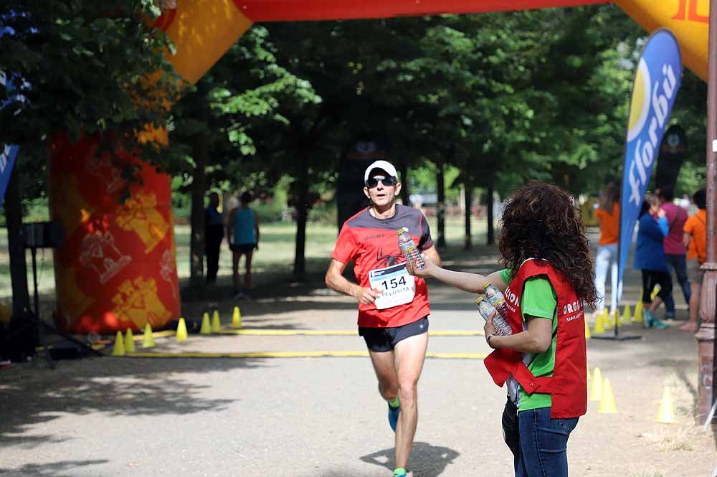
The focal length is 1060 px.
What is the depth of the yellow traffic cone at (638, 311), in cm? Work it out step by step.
Opposite edges: (638, 301), (638, 322)
True span ~ 28.5 cm
Span in the image = 322 - 301 = 21 px
Depth = focal length * true span / span in the image = 1060 * 28.5 / 21 = 1438.6 cm
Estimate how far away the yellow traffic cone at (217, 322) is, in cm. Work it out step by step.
Opposite edges: (214, 310), (217, 332)
True span ~ 30.2 cm
Span in the image = sqrt((217 - 214)**2 + (332 - 310)**2) = 22 px
Depth = focal length * true span / span in the image = 1060 * 30.2 / 22 = 1455.1 cm
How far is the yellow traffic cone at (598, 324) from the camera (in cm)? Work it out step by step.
Opposite edges: (599, 312), (599, 333)
True span ~ 26.5 cm
Span in the image = 333 - 312 = 21 px
Depth = focal length * true span / span in the image = 1060 * 26.5 / 21 = 1337.6 cm
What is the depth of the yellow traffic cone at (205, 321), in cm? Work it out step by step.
Opposite edges: (205, 312), (205, 334)
True span ~ 29.4 cm
Span in the image = 334 - 312 = 22 px
Depth = focal length * true span / span in the image = 1060 * 29.4 / 22 = 1416.5 cm
